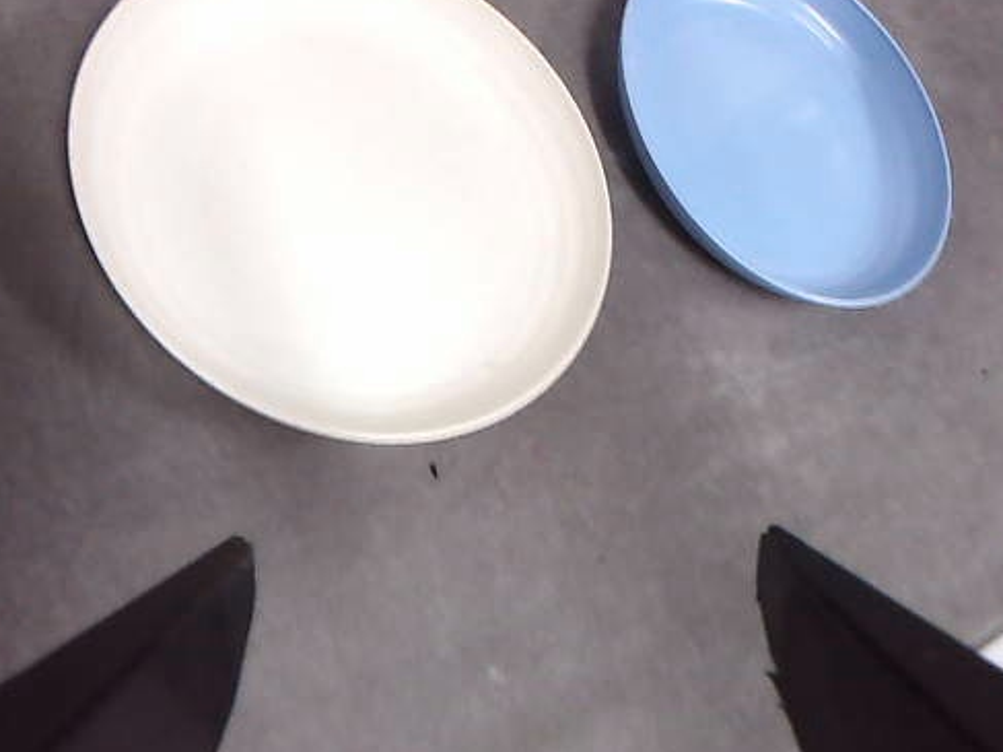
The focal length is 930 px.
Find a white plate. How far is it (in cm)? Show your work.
Position in the image: (340, 190)
Endpoints: (102, 28), (580, 347)
Apparent span = √((580 − 102)² + (347 − 28)²) = 575 px
True span ≈ 20.2 cm
Depth = focal length × true span ÷ apparent span = 930 × 20.2 ÷ 575 = 32.7 cm
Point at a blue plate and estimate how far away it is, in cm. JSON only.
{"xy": [779, 116], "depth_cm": 48.3}
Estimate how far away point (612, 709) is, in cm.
34.1
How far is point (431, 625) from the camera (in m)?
0.323
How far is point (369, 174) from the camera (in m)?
0.368
